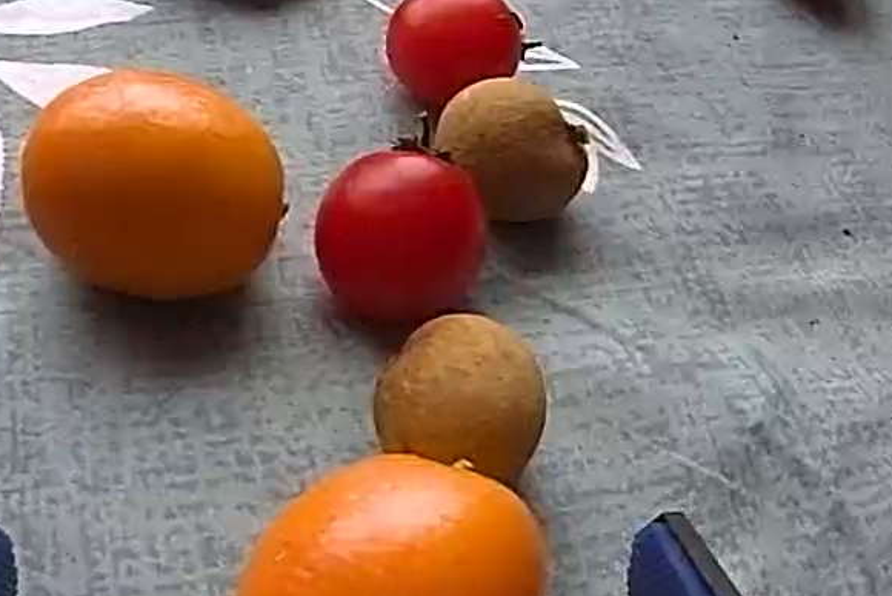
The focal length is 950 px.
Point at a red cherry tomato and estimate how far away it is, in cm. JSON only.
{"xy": [397, 220], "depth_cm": 15.1}
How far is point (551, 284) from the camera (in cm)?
17.1
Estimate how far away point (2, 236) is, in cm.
16.8
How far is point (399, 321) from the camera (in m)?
0.157
